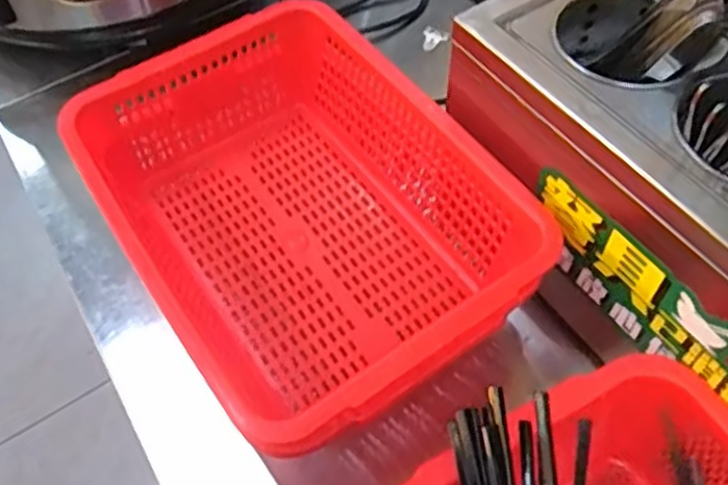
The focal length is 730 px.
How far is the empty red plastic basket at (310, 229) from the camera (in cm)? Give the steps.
Opposite edges: (205, 35), (428, 382)
True size ~ 33.8 cm
Size in the image = sqrt((428 - 205)**2 + (382 - 35)**2) = 412 px
Depth = focal length * true size / size in the image = 730 * 33.8 / 412 = 59.9 cm
